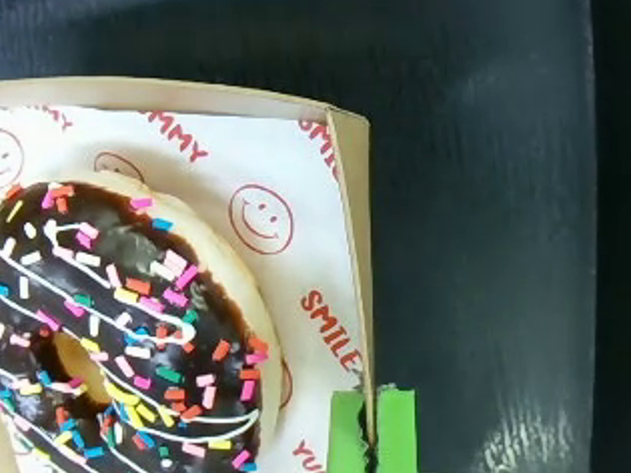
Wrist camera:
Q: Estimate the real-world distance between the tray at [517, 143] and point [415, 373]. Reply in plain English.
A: About 3.7 inches apart.
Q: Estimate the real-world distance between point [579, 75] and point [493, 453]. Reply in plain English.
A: About 6.0 inches apart.
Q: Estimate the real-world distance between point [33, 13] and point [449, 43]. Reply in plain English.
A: About 5.6 inches apart.
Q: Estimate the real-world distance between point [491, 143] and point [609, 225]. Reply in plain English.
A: About 2.0 inches apart.
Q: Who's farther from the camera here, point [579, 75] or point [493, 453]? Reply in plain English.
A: Farther: point [493, 453]
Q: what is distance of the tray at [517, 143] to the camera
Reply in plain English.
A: 9.1 inches, roughly.
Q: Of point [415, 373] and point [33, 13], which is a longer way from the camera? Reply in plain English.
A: Point [415, 373] is deeper.
